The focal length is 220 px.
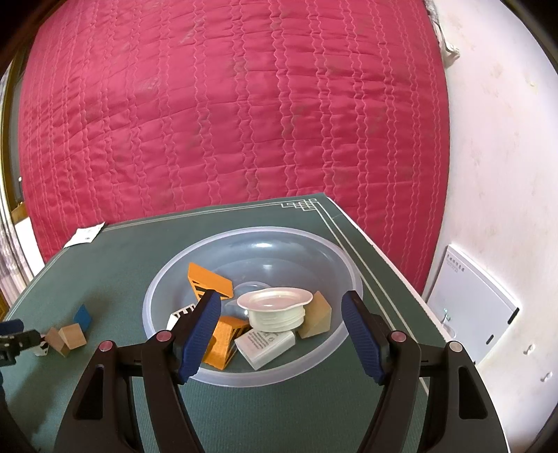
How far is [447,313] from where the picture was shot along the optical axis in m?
0.62

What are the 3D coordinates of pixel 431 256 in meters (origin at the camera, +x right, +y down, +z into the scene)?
(0.600, 0.084, 0.698)

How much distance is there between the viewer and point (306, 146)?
494 millimetres

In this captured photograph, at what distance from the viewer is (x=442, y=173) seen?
0.55 meters

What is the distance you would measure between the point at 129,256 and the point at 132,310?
160 millimetres

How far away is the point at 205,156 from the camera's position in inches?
18.78

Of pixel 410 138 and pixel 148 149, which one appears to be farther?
pixel 410 138

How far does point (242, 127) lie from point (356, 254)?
0.38 meters

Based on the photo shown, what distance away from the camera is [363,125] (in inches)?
18.67

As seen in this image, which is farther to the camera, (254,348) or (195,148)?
(195,148)

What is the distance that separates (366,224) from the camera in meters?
0.59

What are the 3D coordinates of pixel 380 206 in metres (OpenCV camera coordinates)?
(0.291, -0.085, 0.573)

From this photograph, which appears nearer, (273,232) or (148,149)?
(273,232)

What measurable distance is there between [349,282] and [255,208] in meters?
0.32

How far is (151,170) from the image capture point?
46.8 centimetres

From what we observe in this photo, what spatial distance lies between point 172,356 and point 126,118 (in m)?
0.60

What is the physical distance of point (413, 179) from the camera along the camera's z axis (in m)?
0.55
